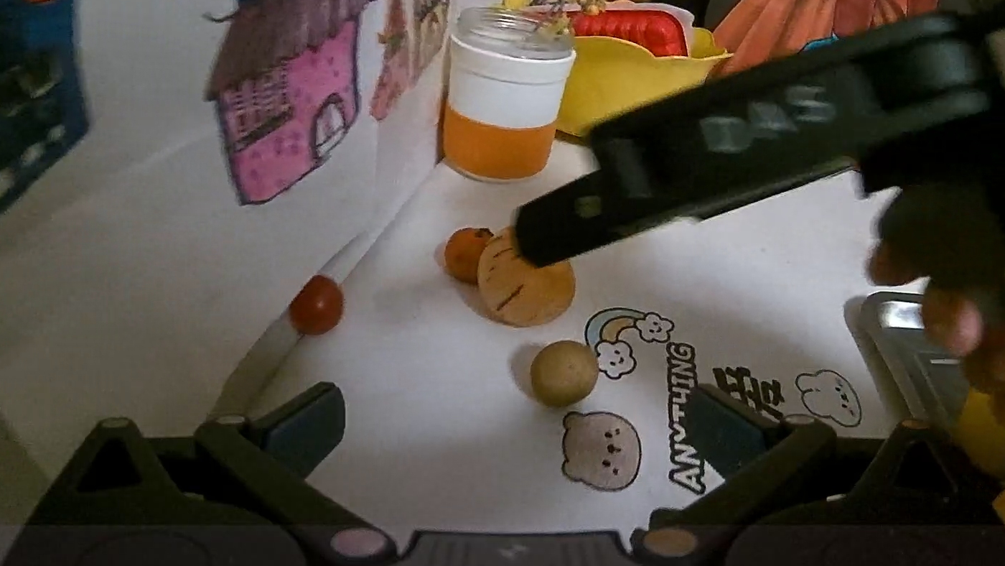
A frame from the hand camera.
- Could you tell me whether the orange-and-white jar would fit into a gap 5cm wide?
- no
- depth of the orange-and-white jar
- roughly 31.0cm
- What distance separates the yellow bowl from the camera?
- roughly 37.5cm
